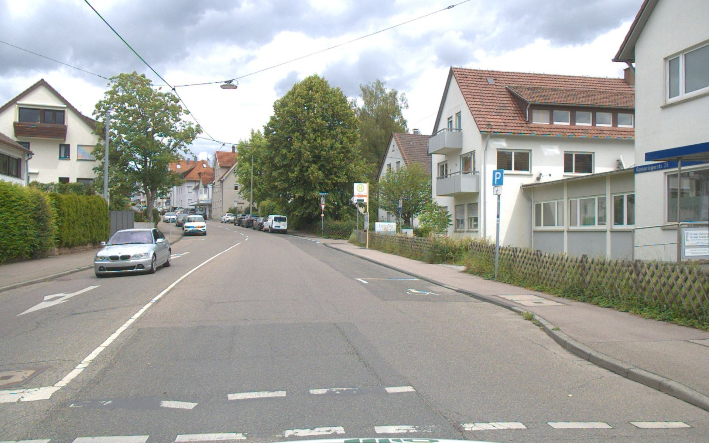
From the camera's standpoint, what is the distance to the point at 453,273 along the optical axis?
1793cm

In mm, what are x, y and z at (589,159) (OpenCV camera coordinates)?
(14582, -3548, 37945)

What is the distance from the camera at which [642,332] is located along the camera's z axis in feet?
27.4

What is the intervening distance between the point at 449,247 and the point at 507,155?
18522mm

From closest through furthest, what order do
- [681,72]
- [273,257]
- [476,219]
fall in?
[681,72], [273,257], [476,219]

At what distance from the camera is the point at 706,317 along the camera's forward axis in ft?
28.9

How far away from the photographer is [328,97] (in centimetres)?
6290

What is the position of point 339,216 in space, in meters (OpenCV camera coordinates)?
(-2.24, -0.13, 63.52)

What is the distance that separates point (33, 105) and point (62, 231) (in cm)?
3024

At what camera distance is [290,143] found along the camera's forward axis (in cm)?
6213

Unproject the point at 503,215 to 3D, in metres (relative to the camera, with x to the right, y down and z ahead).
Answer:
(8.11, -0.14, 33.73)

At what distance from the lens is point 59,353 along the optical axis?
734cm

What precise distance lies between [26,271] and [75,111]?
36.0 metres

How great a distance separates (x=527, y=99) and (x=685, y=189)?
17.3 metres

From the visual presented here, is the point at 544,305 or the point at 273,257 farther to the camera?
the point at 273,257

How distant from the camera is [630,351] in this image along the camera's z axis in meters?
7.02

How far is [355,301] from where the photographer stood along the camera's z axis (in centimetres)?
1158

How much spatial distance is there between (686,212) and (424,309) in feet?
39.2

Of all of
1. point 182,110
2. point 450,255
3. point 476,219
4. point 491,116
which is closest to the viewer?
point 450,255

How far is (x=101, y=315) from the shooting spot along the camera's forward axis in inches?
404

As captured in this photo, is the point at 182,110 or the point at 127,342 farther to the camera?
the point at 182,110

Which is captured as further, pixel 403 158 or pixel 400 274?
pixel 403 158

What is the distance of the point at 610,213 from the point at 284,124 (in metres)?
40.3
